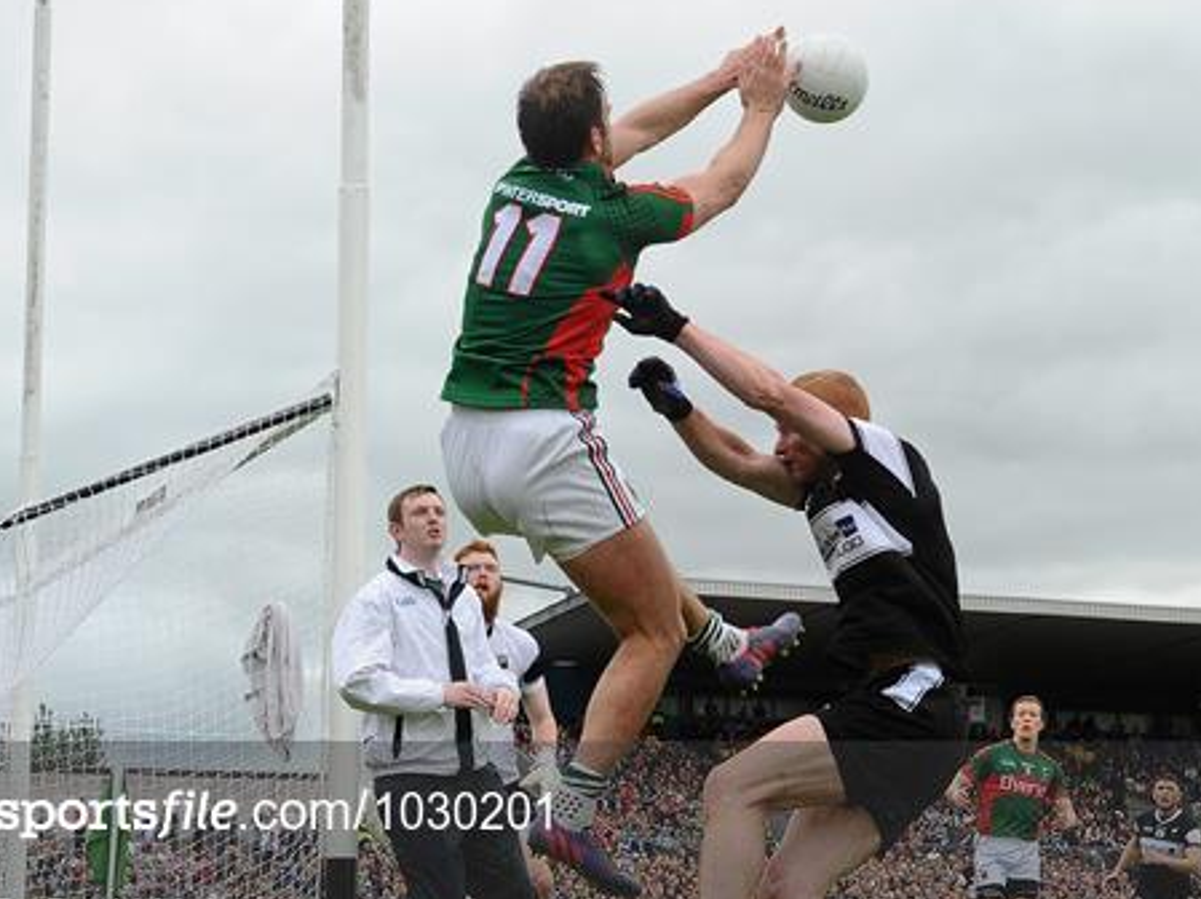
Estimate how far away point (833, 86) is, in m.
7.438
